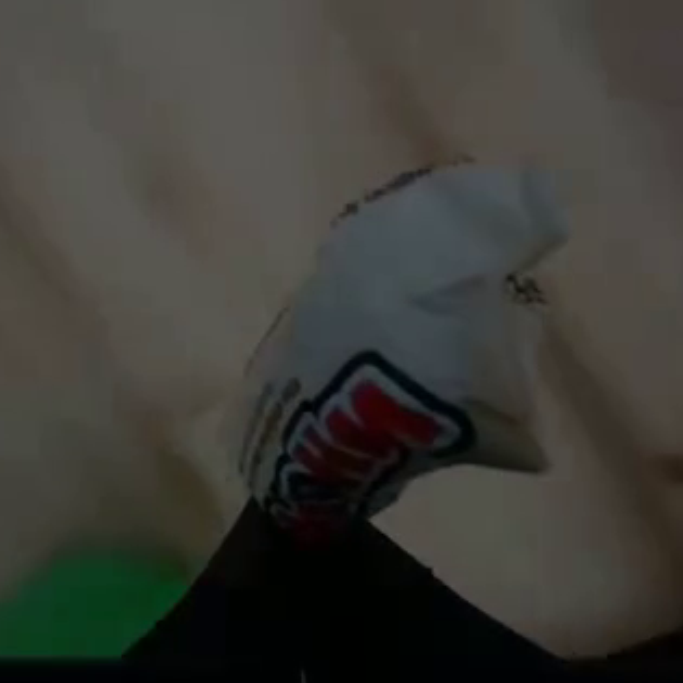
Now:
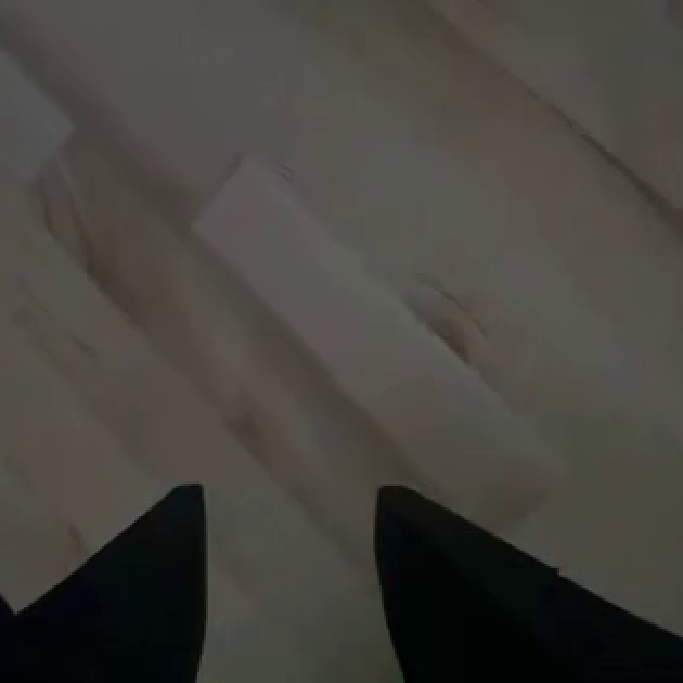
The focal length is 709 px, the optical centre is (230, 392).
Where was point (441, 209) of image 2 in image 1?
[157, 36]
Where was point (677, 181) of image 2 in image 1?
[421, 62]
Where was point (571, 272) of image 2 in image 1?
[288, 150]
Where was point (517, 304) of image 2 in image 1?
[225, 177]
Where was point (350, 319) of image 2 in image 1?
[45, 156]
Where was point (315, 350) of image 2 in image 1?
[6, 185]
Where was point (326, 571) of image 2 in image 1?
[11, 421]
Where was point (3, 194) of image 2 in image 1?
out of view
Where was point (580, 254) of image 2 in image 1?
[300, 131]
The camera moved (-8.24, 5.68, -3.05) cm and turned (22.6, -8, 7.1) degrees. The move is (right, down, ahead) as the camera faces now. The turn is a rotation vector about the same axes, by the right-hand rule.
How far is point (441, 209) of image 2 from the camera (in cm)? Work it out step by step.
In image 1: (157, 36)
Lens distortion: small
Without the rotation = (157, 36) rotated by (-22.6, 8, -7.1) degrees = (237, 347)
Shift in x = 237 − 441 = -204 px
Pixels from centre = 237 − 230 = 7 px
Depth = (focal length × move right − pixels from centre × move ahead) ÷ shift = (709 × (-8.24) − 7 × (-3.05)) ÷ (-204) = (-5842.16 − (-21.35)) ÷ (-204) = -5820.81 ÷ (-204) = 28.5 cm
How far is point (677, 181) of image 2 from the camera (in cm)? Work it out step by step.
In image 1: (421, 62)
Lens distortion: small
Without the rotation = (421, 62) rotated by (-22.6, 8, -7.1) degrees = (483, 331)
Shift in x = 483 − 677 = -194 px
Pixels from centre = 483 − 230 = 253 px
Depth = (focal length × move right − pixels from centre × move ahead) ÷ shift = (709 × (-8.24) − 253 × (-3.05)) ÷ (-194) = (-5842.16 − (-771.65)) ÷ (-194) = -5070.51 ÷ (-194) = 26.1 cm
